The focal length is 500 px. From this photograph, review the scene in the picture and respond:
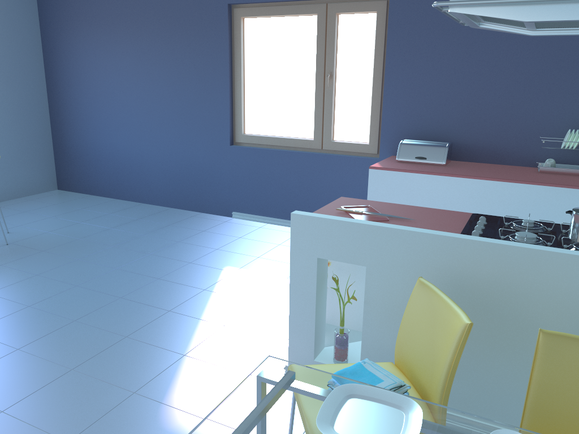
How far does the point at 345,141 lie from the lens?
4.33 m

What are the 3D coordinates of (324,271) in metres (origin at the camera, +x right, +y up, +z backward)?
(0.16, -0.24, -2.23)

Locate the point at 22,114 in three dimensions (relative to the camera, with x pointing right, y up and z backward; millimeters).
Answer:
(-2937, 1128, -5513)

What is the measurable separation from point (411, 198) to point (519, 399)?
6.00 ft

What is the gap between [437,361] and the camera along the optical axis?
59.3 inches

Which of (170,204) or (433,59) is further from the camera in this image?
(170,204)

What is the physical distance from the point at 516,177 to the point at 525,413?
2.22 meters

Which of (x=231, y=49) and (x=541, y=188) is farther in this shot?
(x=231, y=49)

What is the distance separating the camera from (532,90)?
355 centimetres

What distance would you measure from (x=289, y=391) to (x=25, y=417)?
1.38 metres

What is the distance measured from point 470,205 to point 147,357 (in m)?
2.23

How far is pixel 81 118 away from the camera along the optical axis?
5595mm

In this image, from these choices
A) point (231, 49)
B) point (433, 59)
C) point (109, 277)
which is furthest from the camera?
point (231, 49)

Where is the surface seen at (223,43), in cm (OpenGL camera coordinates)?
(-61, 159, -457)

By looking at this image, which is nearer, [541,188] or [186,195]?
[541,188]

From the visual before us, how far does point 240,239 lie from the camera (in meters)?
4.32

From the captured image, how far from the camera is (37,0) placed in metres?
5.49

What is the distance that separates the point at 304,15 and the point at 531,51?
1812 millimetres

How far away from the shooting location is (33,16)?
18.0 ft

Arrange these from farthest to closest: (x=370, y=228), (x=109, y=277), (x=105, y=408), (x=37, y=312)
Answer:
1. (x=109, y=277)
2. (x=37, y=312)
3. (x=105, y=408)
4. (x=370, y=228)

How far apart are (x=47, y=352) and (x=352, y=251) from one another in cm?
164

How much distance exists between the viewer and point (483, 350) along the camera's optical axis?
6.21 feet

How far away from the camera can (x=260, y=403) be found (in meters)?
1.22
